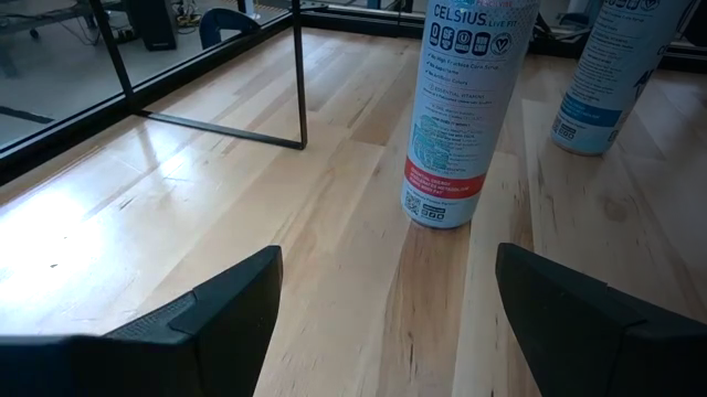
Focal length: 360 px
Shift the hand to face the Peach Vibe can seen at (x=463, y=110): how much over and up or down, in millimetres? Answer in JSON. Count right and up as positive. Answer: {"right_mm": 50, "up_mm": 35}
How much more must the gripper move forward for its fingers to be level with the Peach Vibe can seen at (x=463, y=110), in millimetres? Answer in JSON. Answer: {"result_mm": 110}
